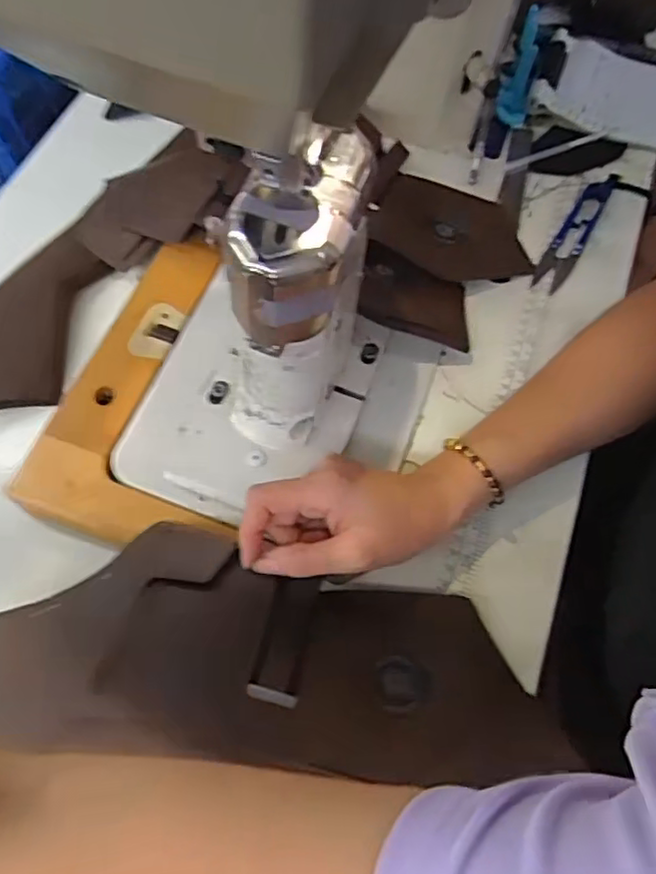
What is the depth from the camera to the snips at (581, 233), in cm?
50.9
